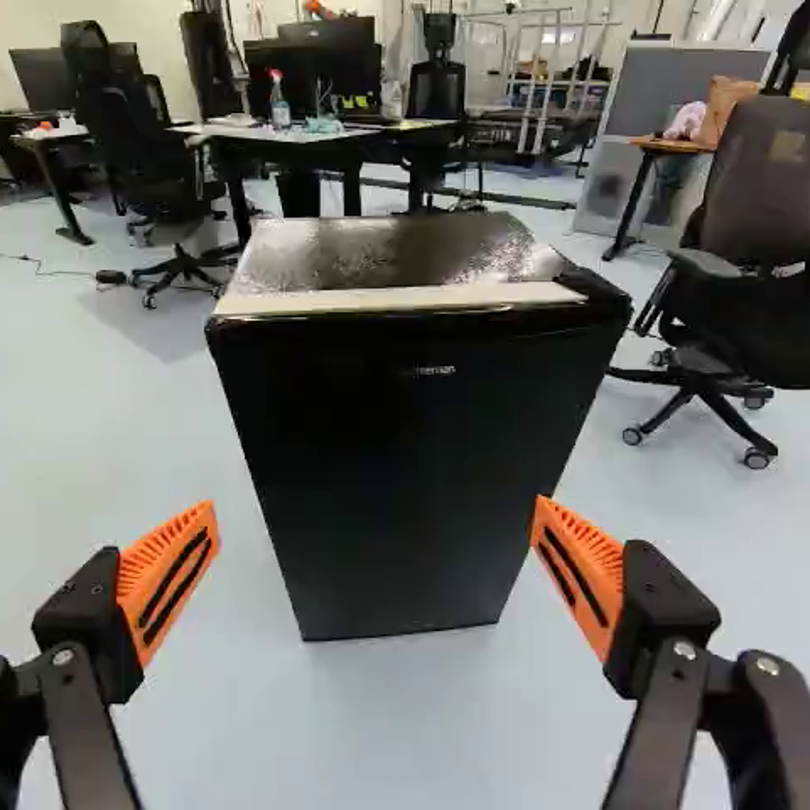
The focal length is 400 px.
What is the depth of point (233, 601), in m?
1.007
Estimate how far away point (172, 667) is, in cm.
89.3
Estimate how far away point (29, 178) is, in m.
5.452
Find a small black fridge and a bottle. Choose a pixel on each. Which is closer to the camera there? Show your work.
Small black fridge: pixel (402, 448), depth ≈ 54.8 cm
Bottle: pixel (280, 105), depth ≈ 207.6 cm
Depths: 54.8 < 207.6
Answer: small black fridge
